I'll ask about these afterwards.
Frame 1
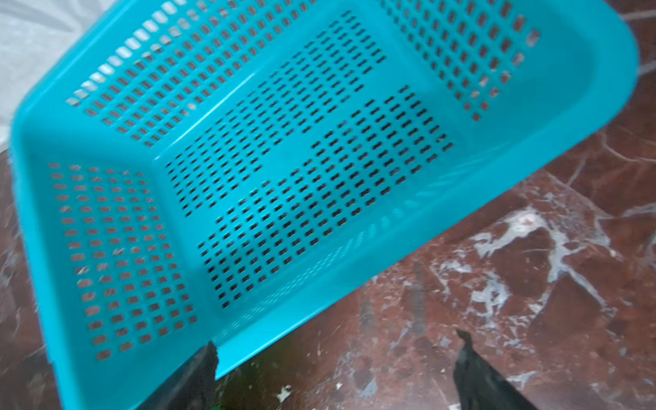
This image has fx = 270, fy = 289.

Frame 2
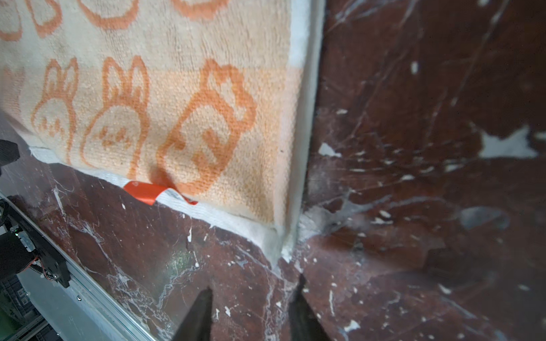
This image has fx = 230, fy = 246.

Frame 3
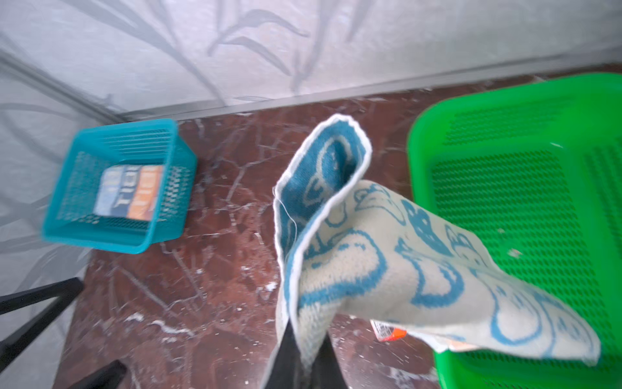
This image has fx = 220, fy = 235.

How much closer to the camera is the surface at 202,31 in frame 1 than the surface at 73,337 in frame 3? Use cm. 30.0 cm
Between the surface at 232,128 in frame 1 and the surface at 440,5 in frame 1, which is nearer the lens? the surface at 440,5 in frame 1
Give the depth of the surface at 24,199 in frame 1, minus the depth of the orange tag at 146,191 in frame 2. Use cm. 9.0 cm
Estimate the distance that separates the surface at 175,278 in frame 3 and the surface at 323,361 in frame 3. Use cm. 53.1 cm
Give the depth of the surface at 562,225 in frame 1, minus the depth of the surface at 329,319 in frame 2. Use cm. 6.8 cm
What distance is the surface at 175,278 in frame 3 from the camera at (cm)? 49.1 cm
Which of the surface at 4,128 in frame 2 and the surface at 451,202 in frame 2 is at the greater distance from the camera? the surface at 4,128 in frame 2
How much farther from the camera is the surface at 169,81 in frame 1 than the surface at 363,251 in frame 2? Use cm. 15.5 cm
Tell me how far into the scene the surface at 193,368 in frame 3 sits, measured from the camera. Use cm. 42.9 cm
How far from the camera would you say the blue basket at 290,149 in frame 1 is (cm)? 26.7 cm
